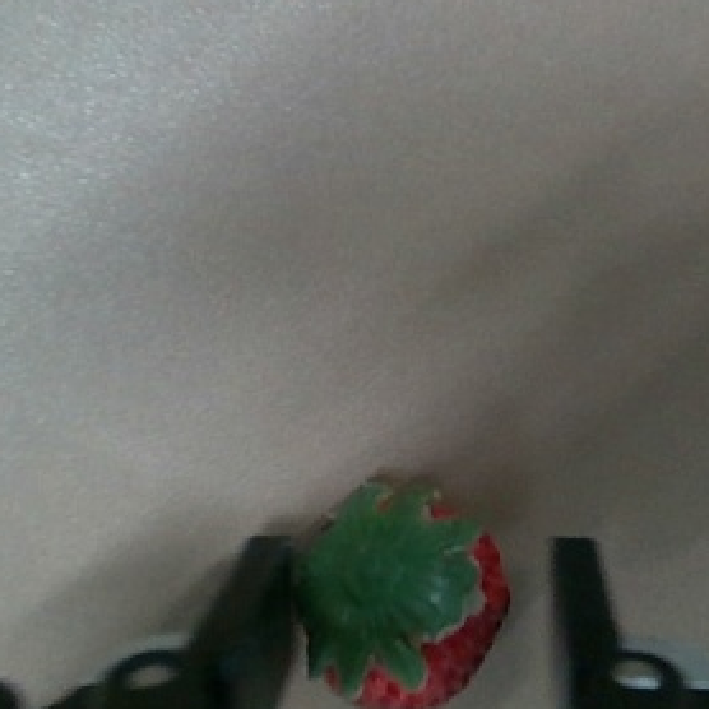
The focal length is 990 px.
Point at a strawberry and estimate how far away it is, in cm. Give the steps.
Location: (399, 585)
Edges: (331, 685), (465, 518)
Size in the image = √((465 - 331)² + (685 - 518)²) = 214 px
Real size ≈ 3.1 cm
Distance = focal length · real size / size in the image = 990 · 3.1 / 214 = 14.3 cm
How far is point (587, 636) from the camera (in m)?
0.129
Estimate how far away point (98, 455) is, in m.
0.154
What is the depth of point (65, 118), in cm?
14.9
